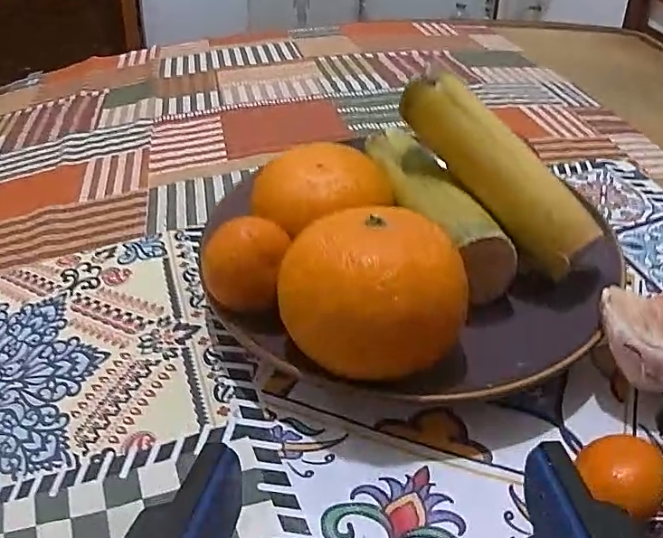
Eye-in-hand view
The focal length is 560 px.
Along the camera's viewing axis, point (508, 269) is 22.0 cm out.
Relative to the camera, point (138, 54) is deeper than point (66, 483) by 96.4 cm.
Relative to the camera, point (582, 45) sits at a depth of 125.7 cm.
A string stretched from point (582, 45) to point (320, 94) would measure 80.0 cm.
